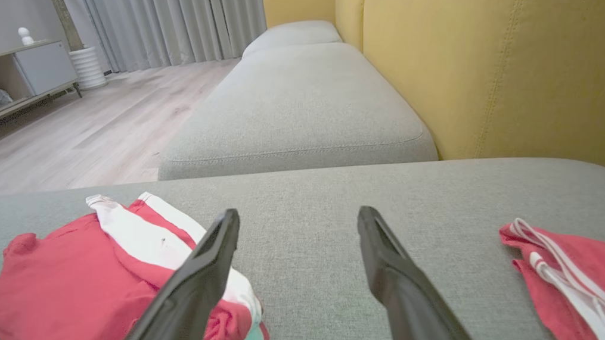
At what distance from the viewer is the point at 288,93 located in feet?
2.43

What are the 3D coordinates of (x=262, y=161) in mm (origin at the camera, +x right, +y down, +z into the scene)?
(-75, -16, 552)

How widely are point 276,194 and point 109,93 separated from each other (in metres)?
2.91

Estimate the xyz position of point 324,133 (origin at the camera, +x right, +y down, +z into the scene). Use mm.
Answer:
(42, -69, 566)

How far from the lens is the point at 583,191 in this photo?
318mm

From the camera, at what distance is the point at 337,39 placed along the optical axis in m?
1.67

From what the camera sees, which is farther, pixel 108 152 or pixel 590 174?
pixel 108 152

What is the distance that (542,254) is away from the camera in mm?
208

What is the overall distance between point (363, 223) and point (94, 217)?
1.104ft

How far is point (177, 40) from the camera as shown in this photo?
3.40m

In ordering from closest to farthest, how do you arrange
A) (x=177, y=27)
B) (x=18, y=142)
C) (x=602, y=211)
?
(x=602, y=211)
(x=18, y=142)
(x=177, y=27)

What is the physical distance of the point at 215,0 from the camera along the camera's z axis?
3233 mm

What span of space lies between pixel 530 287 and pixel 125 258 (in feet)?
1.00

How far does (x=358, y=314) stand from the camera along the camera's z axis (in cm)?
20.0

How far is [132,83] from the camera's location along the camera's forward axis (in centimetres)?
287.6

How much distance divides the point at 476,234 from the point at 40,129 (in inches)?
103.56

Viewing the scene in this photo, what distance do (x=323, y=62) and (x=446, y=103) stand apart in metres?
0.55

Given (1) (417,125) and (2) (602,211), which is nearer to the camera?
(2) (602,211)

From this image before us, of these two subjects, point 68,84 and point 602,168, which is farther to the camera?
point 68,84

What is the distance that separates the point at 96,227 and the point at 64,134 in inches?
78.63

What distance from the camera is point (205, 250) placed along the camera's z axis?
0.08 m

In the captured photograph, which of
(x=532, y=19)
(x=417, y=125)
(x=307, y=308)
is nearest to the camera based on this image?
(x=307, y=308)

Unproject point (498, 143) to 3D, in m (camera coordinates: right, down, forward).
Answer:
(0.321, -0.043, 0.490)
